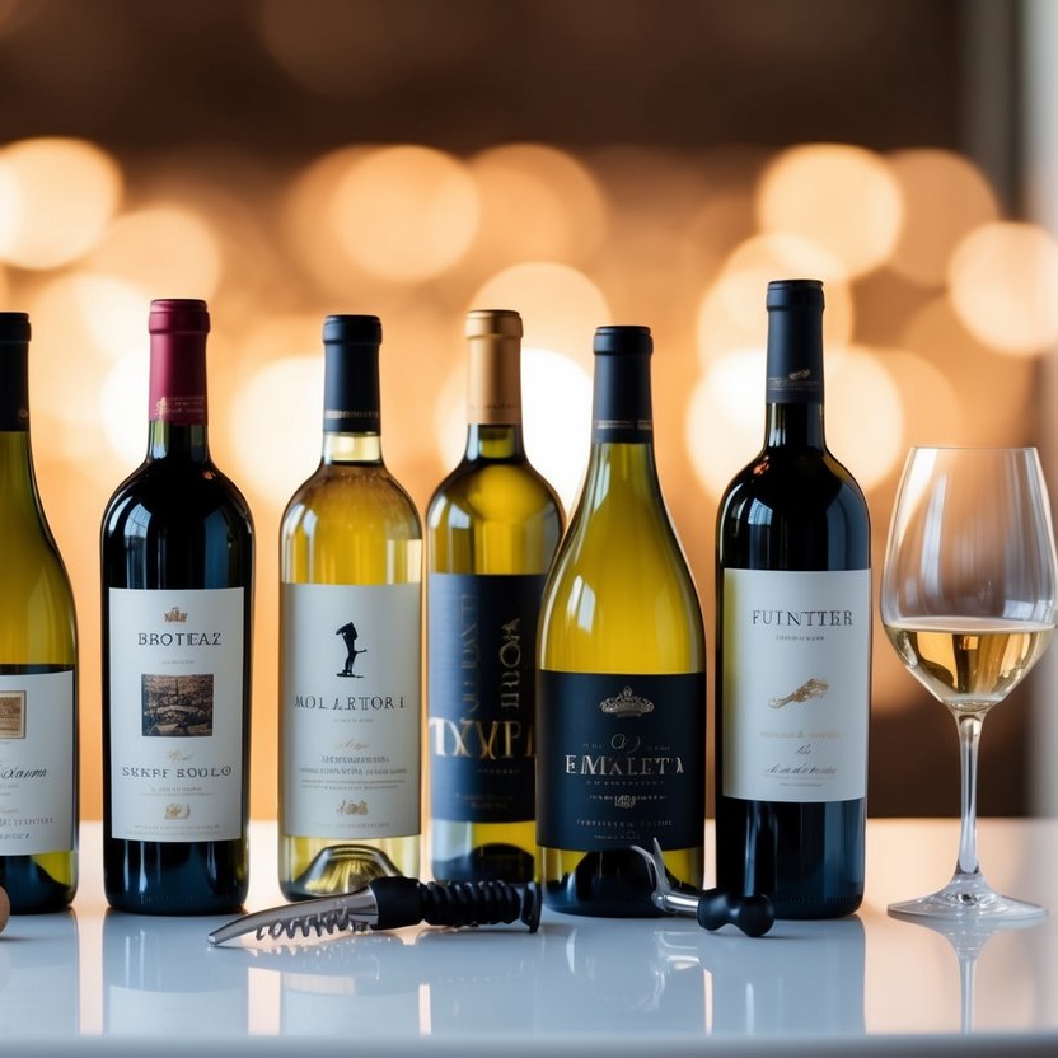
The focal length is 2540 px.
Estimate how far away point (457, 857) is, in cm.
131.5
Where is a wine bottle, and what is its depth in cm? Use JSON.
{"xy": [795, 645], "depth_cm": 123.0}
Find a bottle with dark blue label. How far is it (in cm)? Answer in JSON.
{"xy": [486, 623], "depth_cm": 130.0}
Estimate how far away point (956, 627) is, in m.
1.235
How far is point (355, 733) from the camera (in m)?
1.265
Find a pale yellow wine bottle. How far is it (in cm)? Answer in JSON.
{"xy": [1, 660], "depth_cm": 134.6}
